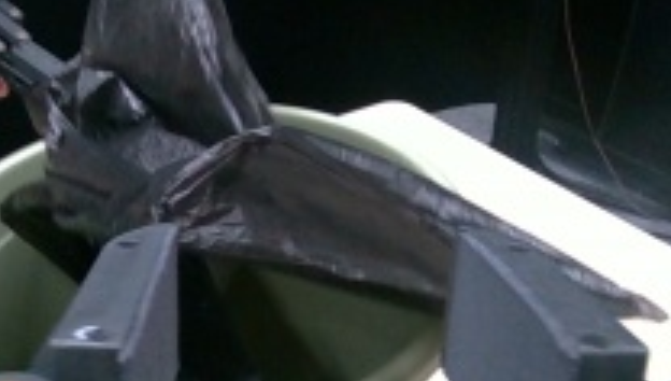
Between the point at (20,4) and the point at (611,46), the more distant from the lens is the point at (611,46).
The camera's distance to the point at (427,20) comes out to 1.66 m.
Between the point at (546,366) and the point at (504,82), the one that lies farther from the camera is the point at (504,82).
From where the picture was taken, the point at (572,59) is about 1.76 m away.
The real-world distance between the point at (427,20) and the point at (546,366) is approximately 1.64 m.
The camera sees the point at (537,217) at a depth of 0.62 m.
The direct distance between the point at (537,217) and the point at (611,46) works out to 1.22 m.
